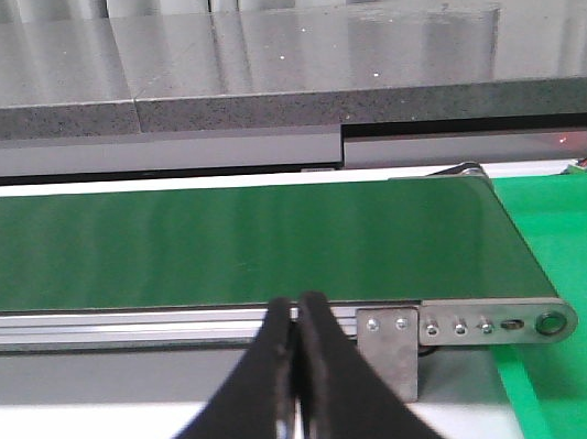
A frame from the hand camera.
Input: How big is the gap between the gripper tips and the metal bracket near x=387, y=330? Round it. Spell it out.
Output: Nineteen centimetres
